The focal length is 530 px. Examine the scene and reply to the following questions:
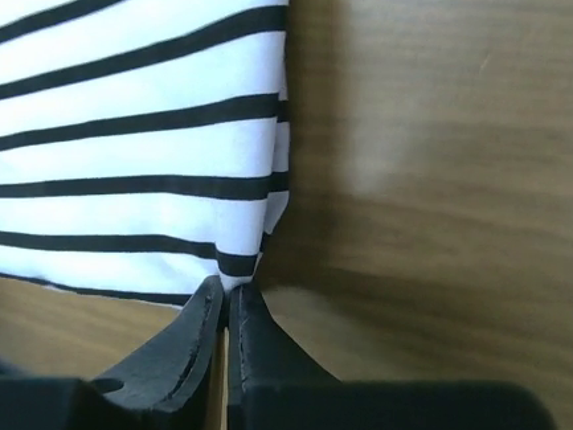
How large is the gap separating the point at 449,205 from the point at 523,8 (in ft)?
0.150

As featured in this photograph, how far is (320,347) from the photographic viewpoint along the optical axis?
6.41 inches

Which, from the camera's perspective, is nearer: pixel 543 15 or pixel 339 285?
pixel 543 15

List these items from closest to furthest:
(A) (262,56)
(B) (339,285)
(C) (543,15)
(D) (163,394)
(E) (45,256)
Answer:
(D) (163,394) < (C) (543,15) < (A) (262,56) < (B) (339,285) < (E) (45,256)

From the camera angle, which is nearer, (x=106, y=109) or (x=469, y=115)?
(x=469, y=115)

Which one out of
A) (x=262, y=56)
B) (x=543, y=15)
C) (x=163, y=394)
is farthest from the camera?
(x=262, y=56)

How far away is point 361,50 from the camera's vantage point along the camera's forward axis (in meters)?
0.130

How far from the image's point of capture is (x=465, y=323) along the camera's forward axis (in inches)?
5.40

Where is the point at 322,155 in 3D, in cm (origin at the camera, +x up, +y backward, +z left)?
(1.6, -14.3, -0.9)

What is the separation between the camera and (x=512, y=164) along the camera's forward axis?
0.397 ft

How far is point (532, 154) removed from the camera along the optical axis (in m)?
0.118

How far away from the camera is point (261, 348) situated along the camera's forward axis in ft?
0.297

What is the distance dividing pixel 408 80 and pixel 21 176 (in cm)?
15.7

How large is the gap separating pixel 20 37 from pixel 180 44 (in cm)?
7.5

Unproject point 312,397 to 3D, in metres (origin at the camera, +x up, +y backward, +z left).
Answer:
(-0.012, -0.033, -0.002)

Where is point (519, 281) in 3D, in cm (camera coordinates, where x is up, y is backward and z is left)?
(-1.6, -12.7, -5.5)

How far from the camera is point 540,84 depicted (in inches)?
4.47

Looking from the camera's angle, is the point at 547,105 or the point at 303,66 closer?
the point at 547,105

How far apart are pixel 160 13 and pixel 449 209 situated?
0.098 m

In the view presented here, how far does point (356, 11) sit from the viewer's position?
5.02 inches

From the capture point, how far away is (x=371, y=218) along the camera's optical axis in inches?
5.58

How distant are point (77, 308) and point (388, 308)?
14.2 cm

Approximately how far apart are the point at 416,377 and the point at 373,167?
61 millimetres
